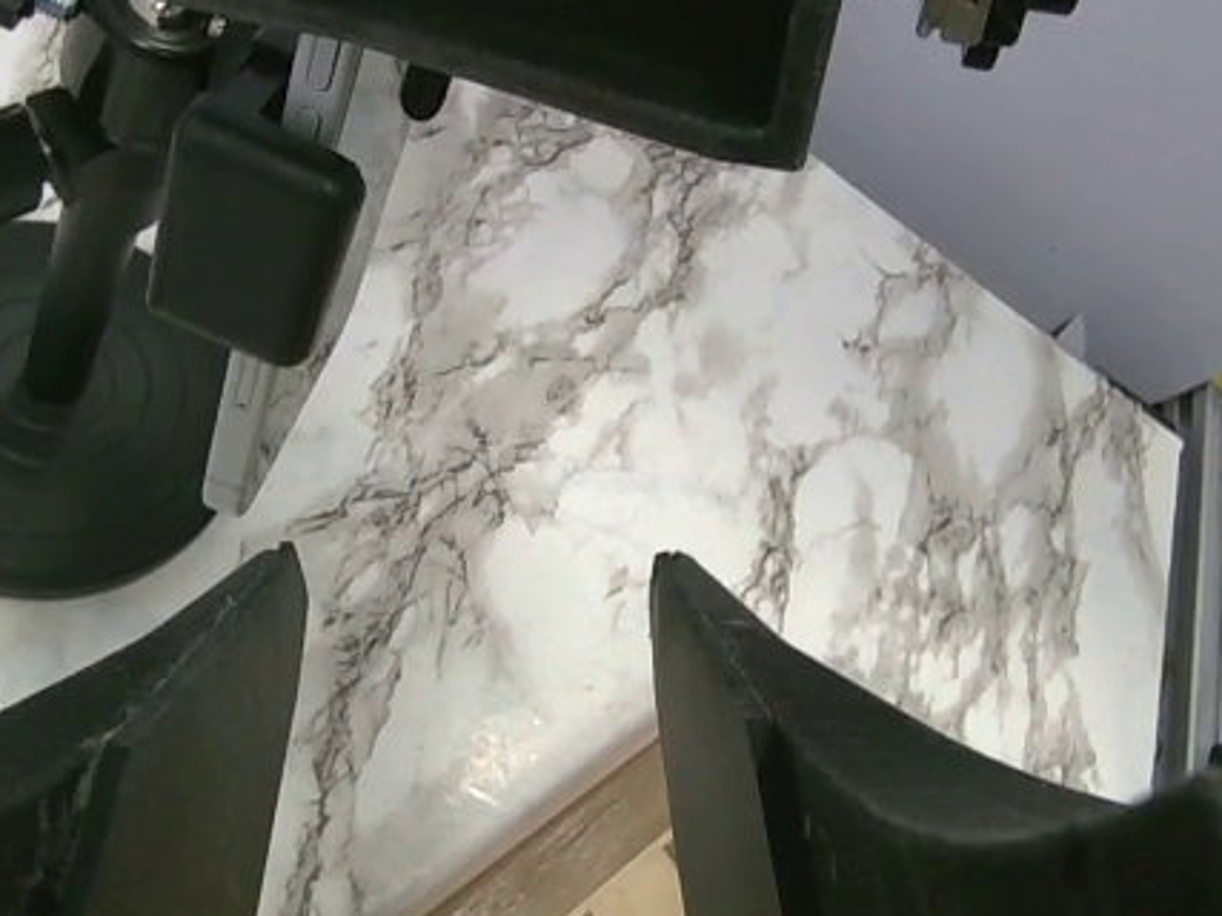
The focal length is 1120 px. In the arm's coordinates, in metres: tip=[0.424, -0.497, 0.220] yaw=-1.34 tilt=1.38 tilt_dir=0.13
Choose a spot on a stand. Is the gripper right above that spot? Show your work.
Stand: at (1, 413)
Where the gripper would land: (195, 804)
Offset right in the image ≈ -0.068 m
Offset up in the image ≈ 0.095 m
Image right, in the arm's axes = (cos(yaw), sin(yaw)) = (cos(-1.34), sin(-1.34)) = (0.229, -0.973)
Image up, in the arm's axes = (-sin(yaw), cos(yaw)) = (0.973, 0.229)
Move = offset right × image right + offset up × image up = -0.068 × (0.229, -0.973) + 0.095 × (0.973, 0.229) = (0.077, 0.088) m
Target = tip + move = (0.424, -0.497) + (0.077, 0.088) = (0.501, -0.409) m
Length of the move = √(0.077² + 0.088²) = 0.117 m
Lined up (within 0.02 m)? 0.117 ≥ 0.02, so no
